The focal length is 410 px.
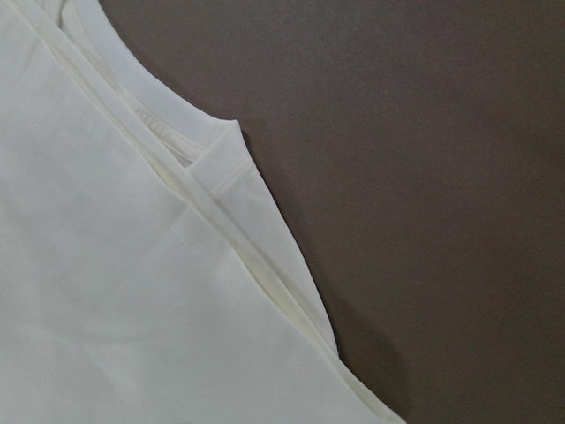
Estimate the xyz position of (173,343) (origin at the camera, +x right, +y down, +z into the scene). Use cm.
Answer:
(-6.2, 7.4, 22.9)

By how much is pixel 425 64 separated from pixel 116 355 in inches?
9.15

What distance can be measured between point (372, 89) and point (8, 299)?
272mm

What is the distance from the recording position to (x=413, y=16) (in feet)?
0.640

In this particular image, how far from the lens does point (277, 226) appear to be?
0.691 feet

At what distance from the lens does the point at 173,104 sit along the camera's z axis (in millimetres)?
237

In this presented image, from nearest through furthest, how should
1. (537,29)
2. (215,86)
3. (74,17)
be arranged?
(537,29)
(215,86)
(74,17)

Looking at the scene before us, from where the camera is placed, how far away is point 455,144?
0.185 metres

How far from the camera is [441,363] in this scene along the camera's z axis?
0.596ft

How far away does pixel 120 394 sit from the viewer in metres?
0.240

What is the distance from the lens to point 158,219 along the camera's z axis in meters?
0.238

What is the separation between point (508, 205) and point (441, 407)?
0.307 feet

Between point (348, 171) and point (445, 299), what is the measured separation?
0.074m

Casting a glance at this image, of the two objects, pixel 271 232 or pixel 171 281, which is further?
pixel 171 281

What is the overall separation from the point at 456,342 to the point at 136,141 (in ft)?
0.667

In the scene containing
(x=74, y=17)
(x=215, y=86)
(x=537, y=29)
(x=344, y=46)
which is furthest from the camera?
(x=74, y=17)

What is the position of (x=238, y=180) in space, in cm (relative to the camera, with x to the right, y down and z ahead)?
(-2.4, -1.6, 22.0)

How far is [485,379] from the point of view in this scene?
6.90 inches

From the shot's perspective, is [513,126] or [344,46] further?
[344,46]

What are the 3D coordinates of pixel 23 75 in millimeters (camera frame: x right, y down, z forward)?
(-176, -91, 274)

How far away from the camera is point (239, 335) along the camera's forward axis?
0.706ft

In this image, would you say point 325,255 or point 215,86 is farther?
point 215,86

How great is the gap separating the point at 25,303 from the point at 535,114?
1.033 feet
